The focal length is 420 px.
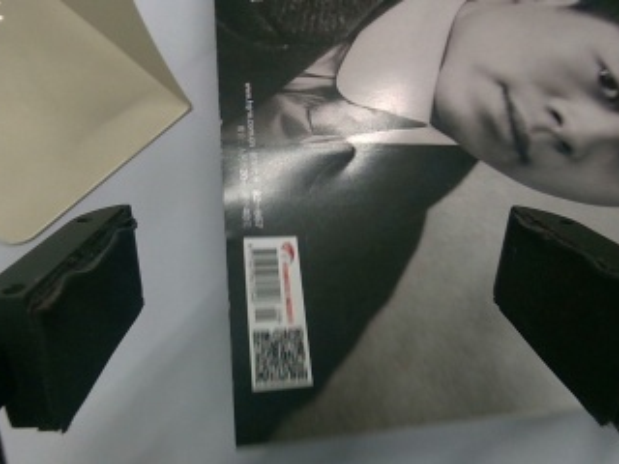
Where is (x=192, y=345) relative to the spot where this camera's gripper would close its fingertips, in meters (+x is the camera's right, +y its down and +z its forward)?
(-0.043, 0.035, 0.024)

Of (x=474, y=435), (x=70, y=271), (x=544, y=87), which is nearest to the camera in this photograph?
(x=70, y=271)

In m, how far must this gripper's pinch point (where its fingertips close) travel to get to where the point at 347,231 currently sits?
0.02

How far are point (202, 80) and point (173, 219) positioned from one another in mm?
64

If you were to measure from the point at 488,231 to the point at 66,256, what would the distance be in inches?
4.86

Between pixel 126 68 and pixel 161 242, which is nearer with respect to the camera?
pixel 161 242

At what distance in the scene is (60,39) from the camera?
0.567ft

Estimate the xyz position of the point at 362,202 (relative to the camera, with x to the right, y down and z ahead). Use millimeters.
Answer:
(17, -10, 138)

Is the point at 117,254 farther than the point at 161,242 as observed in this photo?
No

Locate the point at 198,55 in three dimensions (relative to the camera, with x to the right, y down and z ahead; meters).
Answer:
(-0.048, -0.077, 0.179)

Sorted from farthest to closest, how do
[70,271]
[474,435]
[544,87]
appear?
[544,87] → [474,435] → [70,271]

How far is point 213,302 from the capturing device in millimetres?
141

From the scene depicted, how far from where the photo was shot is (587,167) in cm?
15.2

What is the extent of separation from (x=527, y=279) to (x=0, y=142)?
0.589ft

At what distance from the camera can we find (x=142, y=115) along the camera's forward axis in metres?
0.16

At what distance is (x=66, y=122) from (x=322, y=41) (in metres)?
0.10

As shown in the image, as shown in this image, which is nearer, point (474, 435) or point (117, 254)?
point (117, 254)

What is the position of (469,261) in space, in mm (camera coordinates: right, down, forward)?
(51, 10, 136)

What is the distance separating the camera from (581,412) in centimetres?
14.2

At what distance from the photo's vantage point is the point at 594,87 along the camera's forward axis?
161 millimetres

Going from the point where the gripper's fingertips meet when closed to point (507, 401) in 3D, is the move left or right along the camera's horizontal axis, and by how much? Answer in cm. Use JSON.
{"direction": "right", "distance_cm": 5.3}

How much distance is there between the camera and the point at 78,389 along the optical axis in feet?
0.23

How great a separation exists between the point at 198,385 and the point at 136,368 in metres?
0.02

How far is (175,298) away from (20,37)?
0.13 meters

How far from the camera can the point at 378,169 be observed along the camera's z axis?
0.14m

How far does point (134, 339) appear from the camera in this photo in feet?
0.44

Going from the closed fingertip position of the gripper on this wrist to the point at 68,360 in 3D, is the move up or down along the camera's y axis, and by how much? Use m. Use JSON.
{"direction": "down", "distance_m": 0.019}
